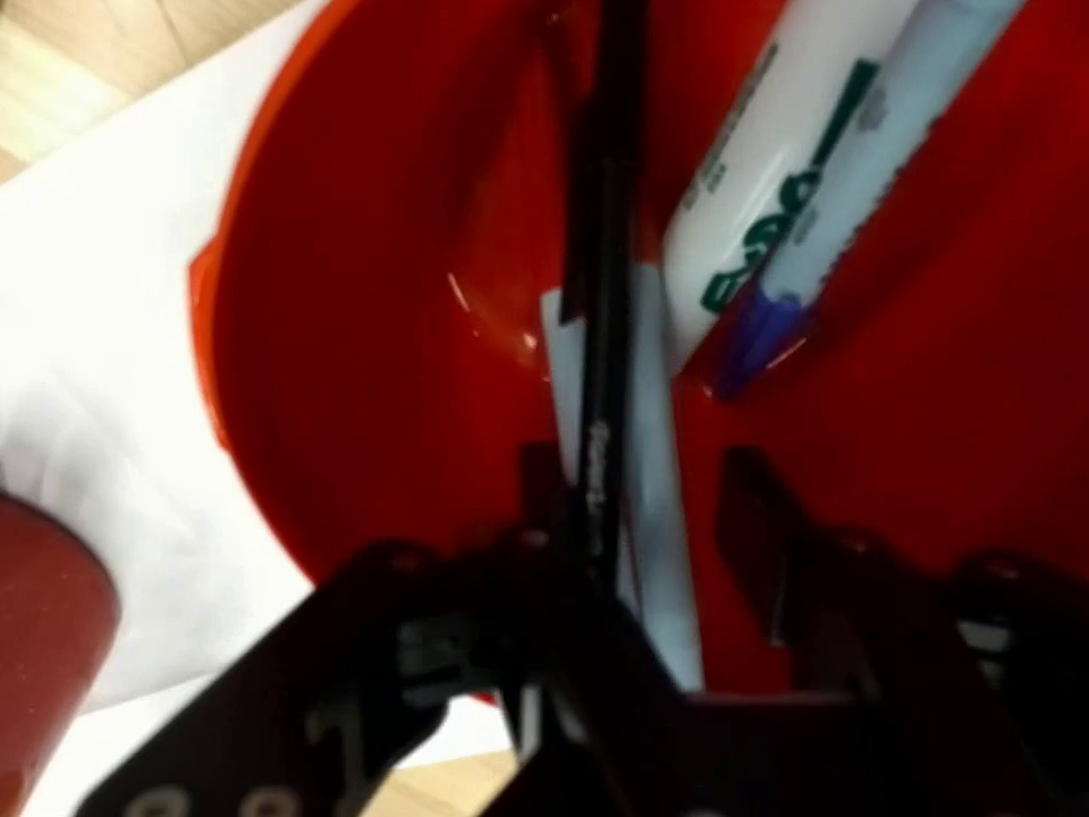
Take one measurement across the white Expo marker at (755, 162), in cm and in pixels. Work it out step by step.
True size ≈ 1.8 cm
Opposite edges: (715, 140), (811, 194)
Apparent size = √((811 − 715)² + (194 − 140)²) = 110 px
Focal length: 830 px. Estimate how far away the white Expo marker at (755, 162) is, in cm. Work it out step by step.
Distance = focal length × true size / apparent size = 830 × 1.8 / 110 = 13.6 cm
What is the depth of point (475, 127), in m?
0.159
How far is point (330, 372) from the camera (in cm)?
13.7
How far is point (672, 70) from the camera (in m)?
0.160
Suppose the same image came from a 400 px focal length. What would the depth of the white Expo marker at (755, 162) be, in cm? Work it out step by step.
Distance = focal length × true size / apparent size = 400 × 1.8 / 110 = 6.5 cm
